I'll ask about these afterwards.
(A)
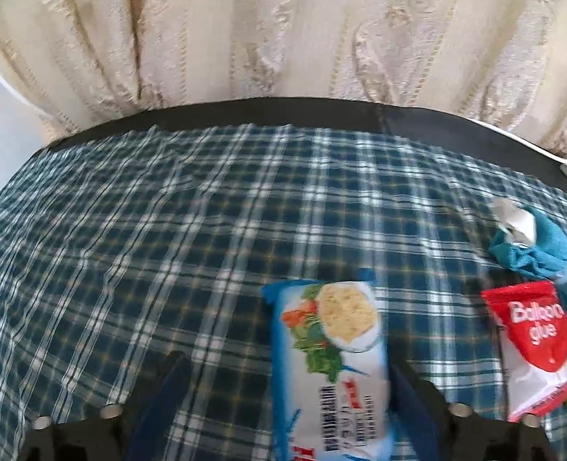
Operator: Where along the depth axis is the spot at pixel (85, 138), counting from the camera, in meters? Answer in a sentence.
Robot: The scene depth at the spot at pixel (85, 138) is 0.312 m.
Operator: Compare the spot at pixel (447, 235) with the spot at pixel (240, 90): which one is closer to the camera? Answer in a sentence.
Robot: Of the spot at pixel (447, 235) and the spot at pixel (240, 90), the shallower in depth is the spot at pixel (447, 235).
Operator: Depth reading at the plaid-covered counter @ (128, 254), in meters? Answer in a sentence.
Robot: The plaid-covered counter @ (128, 254) appears at a camera distance of 0.162 m.
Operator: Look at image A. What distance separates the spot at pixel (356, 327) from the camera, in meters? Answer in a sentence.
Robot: From the lens, the spot at pixel (356, 327) is about 0.095 m away.
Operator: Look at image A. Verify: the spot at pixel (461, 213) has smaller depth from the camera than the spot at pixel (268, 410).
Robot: no
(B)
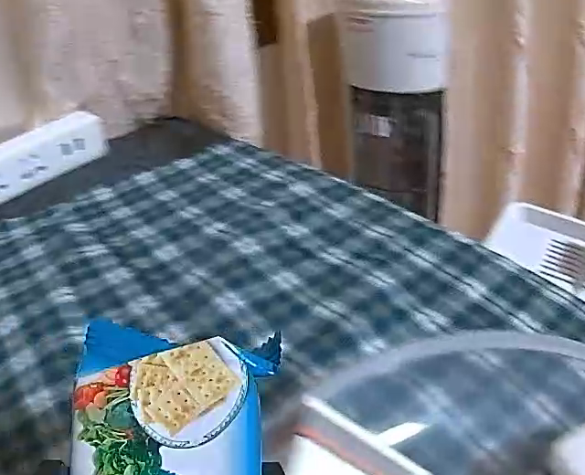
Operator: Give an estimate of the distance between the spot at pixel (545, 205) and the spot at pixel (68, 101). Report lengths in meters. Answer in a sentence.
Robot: The distance of the spot at pixel (545, 205) from the spot at pixel (68, 101) is about 0.880 m.
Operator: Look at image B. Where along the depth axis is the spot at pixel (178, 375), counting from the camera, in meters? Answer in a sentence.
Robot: The camera sees the spot at pixel (178, 375) at a depth of 0.116 m.
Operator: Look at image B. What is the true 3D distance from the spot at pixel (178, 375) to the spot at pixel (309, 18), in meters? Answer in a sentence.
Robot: The straight-line distance between the spot at pixel (178, 375) and the spot at pixel (309, 18) is 0.548 m.
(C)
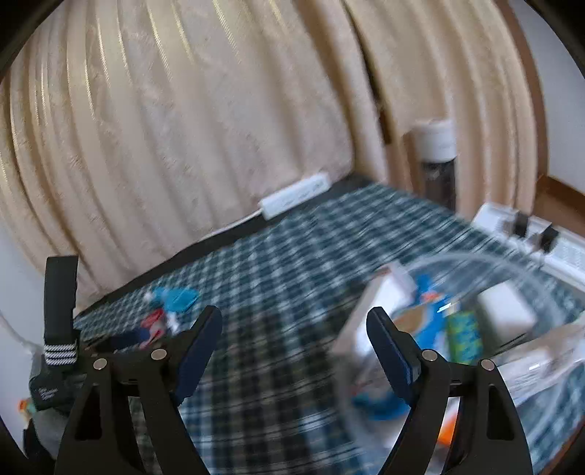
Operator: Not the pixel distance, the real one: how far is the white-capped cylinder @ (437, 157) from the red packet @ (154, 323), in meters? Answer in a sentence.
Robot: The segment joining the white-capped cylinder @ (437, 157) and the red packet @ (154, 323) has a length of 0.716 m.
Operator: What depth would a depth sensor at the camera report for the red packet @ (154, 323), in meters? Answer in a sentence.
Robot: Measured from the camera, the red packet @ (154, 323) is 0.314 m away.
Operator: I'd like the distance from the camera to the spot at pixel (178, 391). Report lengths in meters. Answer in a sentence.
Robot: Relative to the camera, the spot at pixel (178, 391) sits at a depth of 0.057 m.
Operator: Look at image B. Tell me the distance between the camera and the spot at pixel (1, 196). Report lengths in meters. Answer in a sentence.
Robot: Measured from the camera, the spot at pixel (1, 196) is 0.456 m away.
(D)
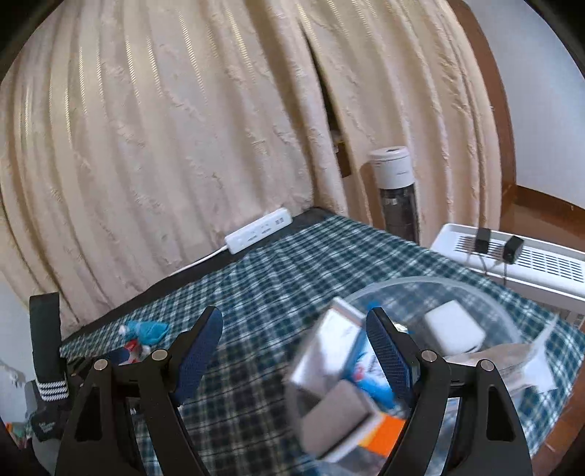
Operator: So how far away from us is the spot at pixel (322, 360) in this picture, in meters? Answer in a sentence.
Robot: The spot at pixel (322, 360) lies at roughly 0.178 m from the camera.
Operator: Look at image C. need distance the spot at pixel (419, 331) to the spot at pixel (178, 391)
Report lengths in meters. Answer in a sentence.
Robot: Between the spot at pixel (419, 331) and the spot at pixel (178, 391), the distance is 0.144 m.
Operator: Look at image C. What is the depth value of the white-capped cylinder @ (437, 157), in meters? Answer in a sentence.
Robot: The camera is separated from the white-capped cylinder @ (437, 157) by 0.455 m.
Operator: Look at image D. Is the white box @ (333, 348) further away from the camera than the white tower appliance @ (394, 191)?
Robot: no
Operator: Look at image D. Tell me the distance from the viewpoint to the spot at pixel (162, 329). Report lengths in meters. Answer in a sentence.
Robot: The estimated depth of the spot at pixel (162, 329) from the camera is 0.346 m.
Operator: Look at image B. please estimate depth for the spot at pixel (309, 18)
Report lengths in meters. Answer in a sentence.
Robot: The spot at pixel (309, 18) is at a depth of 0.590 m.
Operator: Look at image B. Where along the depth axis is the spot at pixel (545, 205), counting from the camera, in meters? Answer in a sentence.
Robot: Measured from the camera, the spot at pixel (545, 205) is 1.026 m away.
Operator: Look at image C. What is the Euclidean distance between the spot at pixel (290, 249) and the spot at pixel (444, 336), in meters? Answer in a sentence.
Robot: The estimated distance from the spot at pixel (444, 336) to the spot at pixel (290, 249) is 0.295 m.
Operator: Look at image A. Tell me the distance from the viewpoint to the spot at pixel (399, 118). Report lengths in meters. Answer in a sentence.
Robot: The depth of the spot at pixel (399, 118) is 0.280 m.
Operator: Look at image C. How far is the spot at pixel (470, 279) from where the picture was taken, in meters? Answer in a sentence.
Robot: The spot at pixel (470, 279) sits 0.201 m from the camera.
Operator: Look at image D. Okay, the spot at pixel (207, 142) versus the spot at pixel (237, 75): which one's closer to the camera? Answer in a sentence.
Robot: Checking the spot at pixel (207, 142) against the spot at pixel (237, 75), the one with less depth is the spot at pixel (237, 75).
